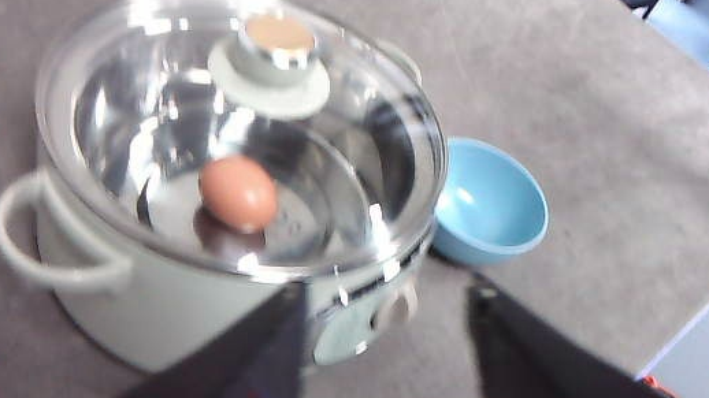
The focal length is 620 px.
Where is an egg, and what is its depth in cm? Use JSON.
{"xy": [237, 189], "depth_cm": 42.8}
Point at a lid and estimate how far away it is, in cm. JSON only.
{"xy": [179, 78], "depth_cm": 44.2}
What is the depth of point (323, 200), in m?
0.484
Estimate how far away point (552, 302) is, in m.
0.532
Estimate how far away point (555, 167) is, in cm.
66.2
